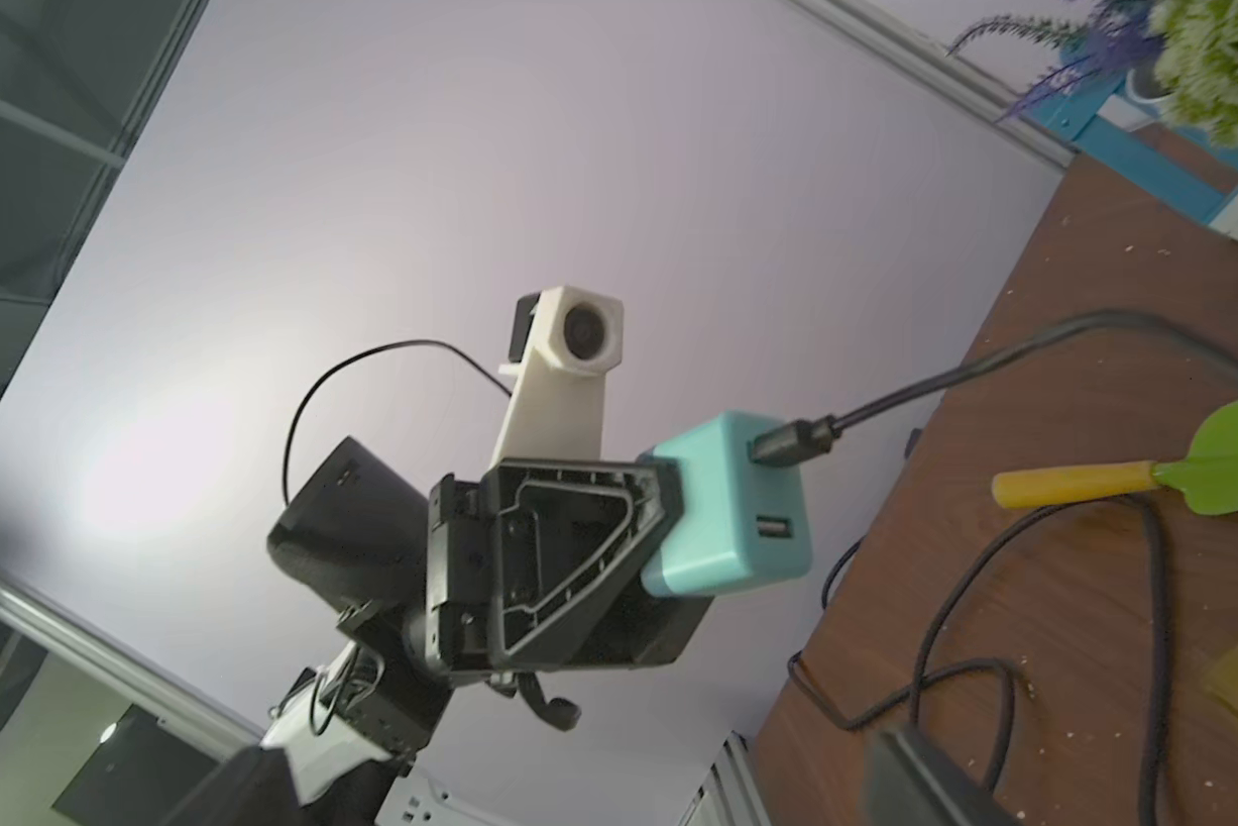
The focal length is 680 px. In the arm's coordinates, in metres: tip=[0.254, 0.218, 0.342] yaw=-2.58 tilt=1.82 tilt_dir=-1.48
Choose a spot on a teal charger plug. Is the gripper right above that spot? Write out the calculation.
Teal charger plug: pixel (734, 501)
Spot straight below the gripper: below the image
Offset right in the image ≈ 0.046 m
Offset up in the image ≈ 0.077 m
Image right, in the arm's axes = (cos(yaw), sin(yaw)) = (cos(-2.58), sin(-2.58)) = (-0.846, -0.533)
Image up, in the arm's axes = (-sin(yaw), cos(yaw)) = (0.533, -0.846)
Move = offset right * image right + offset up * image up = 0.046 * (-0.846, -0.533) + 0.077 * (0.533, -0.846) = (0.002, -0.090) m
Goal = tip + move = (0.254, 0.218) + (0.002, -0.090) = (0.256, 0.128) m
Distance to move = sqrt(0.002^2 + (-0.090)^2) = 0.090 m
Lined up (within 0.02 m)? 0.090 >= 0.02, so no
